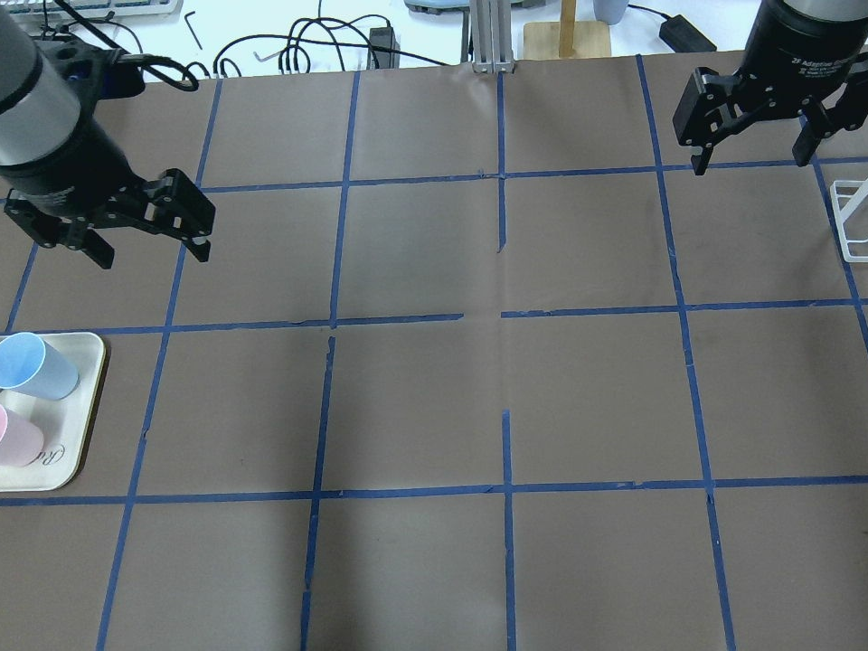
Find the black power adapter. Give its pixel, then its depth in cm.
(677, 33), 116.3 cm
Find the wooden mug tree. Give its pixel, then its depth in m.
(566, 37), 1.144 m
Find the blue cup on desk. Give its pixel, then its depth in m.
(608, 12), 1.178 m
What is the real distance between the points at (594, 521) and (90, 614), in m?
0.609
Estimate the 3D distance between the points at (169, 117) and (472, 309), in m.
0.648
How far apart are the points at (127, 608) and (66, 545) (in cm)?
12.1
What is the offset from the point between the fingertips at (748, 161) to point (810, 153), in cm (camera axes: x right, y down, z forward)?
4.5, -0.1, -2.3
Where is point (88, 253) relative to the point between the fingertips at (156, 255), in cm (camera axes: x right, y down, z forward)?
-4.7, 0.1, -2.8
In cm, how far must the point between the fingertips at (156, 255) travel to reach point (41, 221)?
9.2
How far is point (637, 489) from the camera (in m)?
0.775
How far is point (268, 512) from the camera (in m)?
0.792
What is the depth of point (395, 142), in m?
1.025
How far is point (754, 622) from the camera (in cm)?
71.1
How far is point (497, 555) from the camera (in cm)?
75.3
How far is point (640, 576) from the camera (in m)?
0.739
